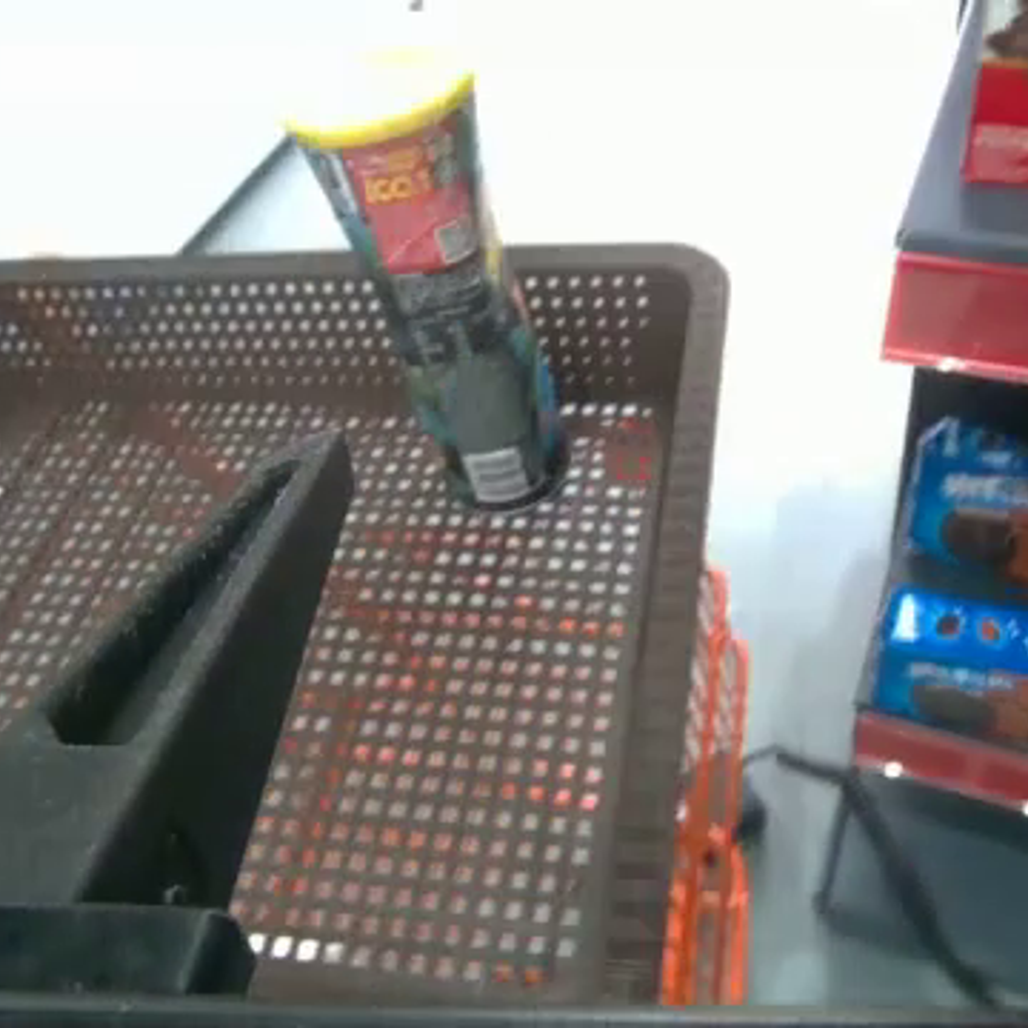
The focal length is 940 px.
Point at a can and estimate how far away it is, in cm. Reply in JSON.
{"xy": [395, 147], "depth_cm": 29.7}
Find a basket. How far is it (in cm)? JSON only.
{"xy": [1, 418], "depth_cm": 54.1}
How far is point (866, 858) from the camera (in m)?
0.990
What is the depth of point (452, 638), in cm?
42.3
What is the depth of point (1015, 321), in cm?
33.4
